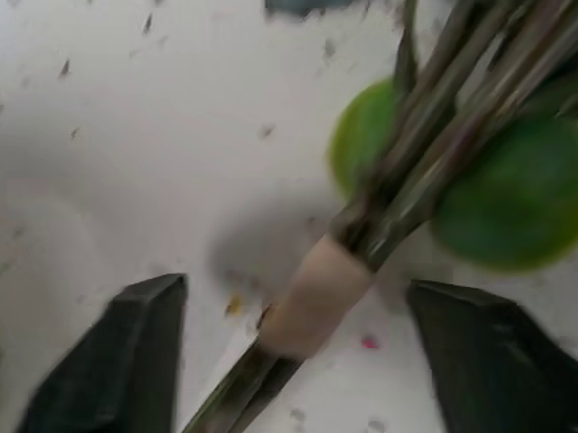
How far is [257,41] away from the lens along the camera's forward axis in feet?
0.376

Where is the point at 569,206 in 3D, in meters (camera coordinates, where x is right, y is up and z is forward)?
(0.044, 0.002, 0.086)

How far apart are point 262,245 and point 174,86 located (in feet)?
0.135

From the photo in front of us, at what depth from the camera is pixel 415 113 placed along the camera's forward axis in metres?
0.092

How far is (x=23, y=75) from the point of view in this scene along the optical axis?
12.6 cm

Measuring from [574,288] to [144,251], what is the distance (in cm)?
9.3

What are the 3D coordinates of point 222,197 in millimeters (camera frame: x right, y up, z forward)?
(-15, 4, 119)

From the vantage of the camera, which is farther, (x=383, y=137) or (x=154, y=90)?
(x=154, y=90)

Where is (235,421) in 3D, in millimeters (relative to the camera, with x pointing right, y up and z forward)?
(-11, -44, 110)

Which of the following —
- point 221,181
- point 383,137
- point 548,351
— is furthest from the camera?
point 221,181

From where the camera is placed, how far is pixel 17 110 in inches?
5.00

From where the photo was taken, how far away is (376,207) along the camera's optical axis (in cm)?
9.6

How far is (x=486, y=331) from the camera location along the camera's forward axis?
8.4 cm

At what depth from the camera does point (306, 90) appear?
0.114 m

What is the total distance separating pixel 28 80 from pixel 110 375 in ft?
0.301

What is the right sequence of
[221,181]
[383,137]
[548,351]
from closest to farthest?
1. [548,351]
2. [383,137]
3. [221,181]

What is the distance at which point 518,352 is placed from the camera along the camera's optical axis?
0.076 meters

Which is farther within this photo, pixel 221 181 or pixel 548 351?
pixel 221 181

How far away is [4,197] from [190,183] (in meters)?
0.051

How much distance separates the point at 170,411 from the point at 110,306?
0.025 meters

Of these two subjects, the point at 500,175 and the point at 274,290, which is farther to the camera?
the point at 274,290

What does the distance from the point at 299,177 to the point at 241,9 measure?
3.8cm

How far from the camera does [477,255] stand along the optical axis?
94 mm
